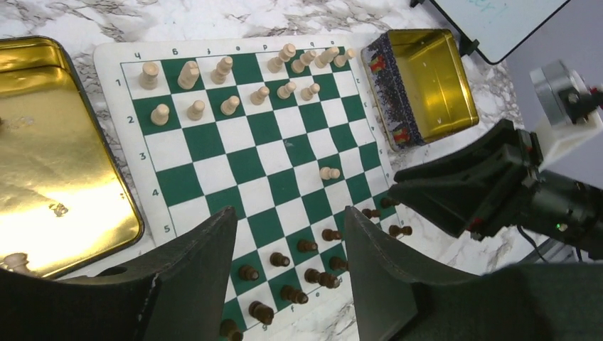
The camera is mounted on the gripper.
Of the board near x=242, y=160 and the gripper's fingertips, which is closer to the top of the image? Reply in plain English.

The board near x=242, y=160 is nearer the top of the image than the gripper's fingertips.

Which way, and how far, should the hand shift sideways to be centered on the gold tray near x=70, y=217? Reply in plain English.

The horizontal offset in the image from the tool tip to the gold tray near x=70, y=217 is 0.191 m to the left.

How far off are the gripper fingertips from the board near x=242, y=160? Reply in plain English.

The board near x=242, y=160 lies roughly 0.210 m from the fingertips.

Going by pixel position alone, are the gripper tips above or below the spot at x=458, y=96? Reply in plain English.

In the image, the gripper tips are below the spot at x=458, y=96.

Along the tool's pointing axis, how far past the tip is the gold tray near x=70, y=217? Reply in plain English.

The approach-axis offset between the TCP and the gold tray near x=70, y=217 is 0.058 m.

